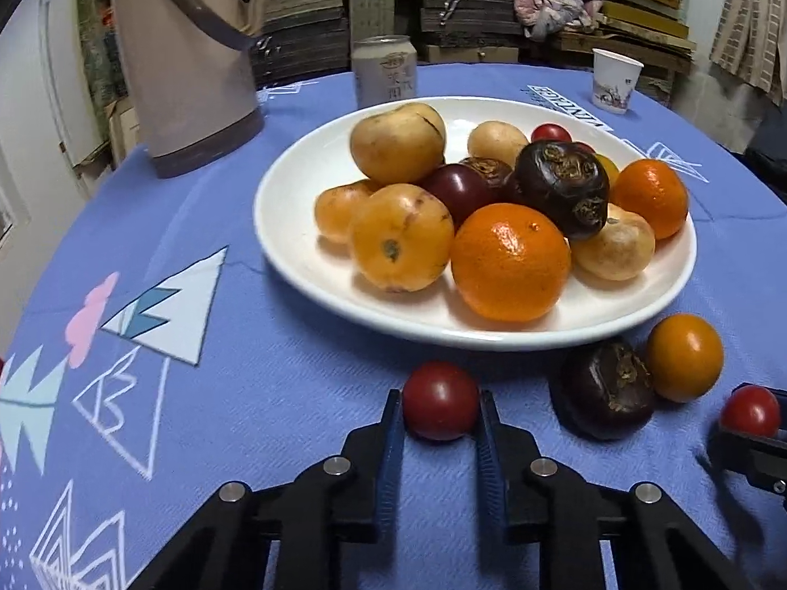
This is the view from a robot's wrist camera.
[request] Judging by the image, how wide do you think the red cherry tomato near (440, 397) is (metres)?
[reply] 0.026 metres
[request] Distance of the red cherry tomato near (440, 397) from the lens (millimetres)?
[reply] 111 millimetres
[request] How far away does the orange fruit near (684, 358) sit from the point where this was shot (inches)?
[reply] 4.4 inches
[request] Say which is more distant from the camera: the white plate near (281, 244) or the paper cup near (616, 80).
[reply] the paper cup
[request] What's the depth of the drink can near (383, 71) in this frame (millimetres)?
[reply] 271 millimetres
